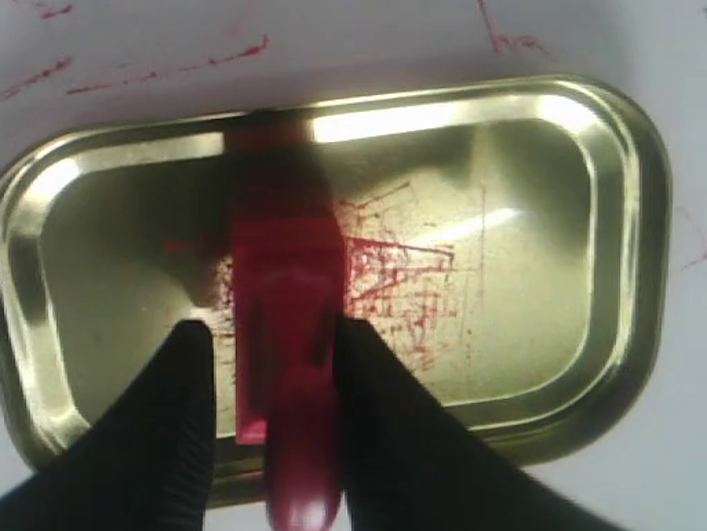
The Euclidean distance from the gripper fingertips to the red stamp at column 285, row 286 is 0.015 metres.
